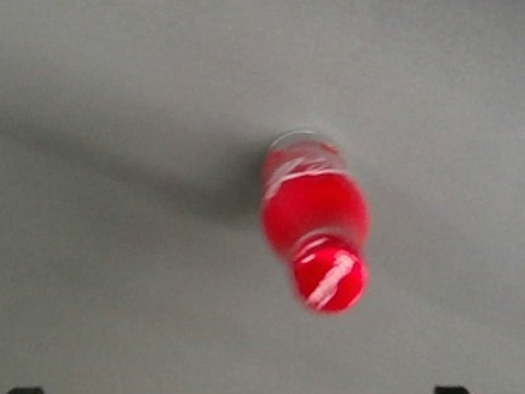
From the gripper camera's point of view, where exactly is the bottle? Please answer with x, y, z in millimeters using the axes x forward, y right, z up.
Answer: (275, 16, -13)
